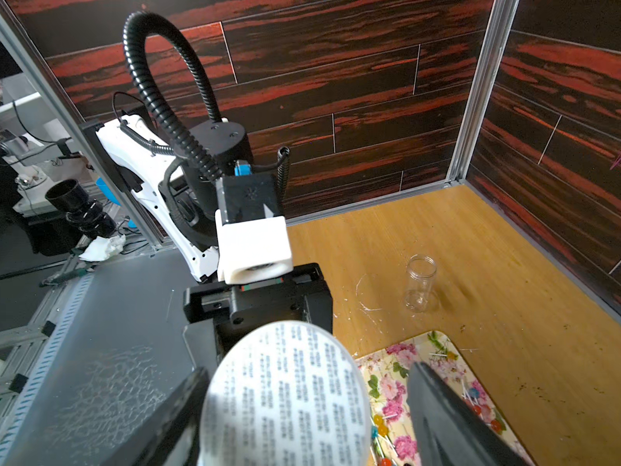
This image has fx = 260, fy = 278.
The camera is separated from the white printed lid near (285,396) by 8.3 centimetres.
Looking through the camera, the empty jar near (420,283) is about 51.6 centimetres away.
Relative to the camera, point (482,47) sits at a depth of 67.1 centimetres.
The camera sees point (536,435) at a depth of 41.6 centimetres.
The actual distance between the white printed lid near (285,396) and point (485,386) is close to 53.6 centimetres.
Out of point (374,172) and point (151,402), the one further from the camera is point (374,172).
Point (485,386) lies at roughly 46.7 centimetres from the camera.
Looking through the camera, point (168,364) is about 55.5 centimetres away.
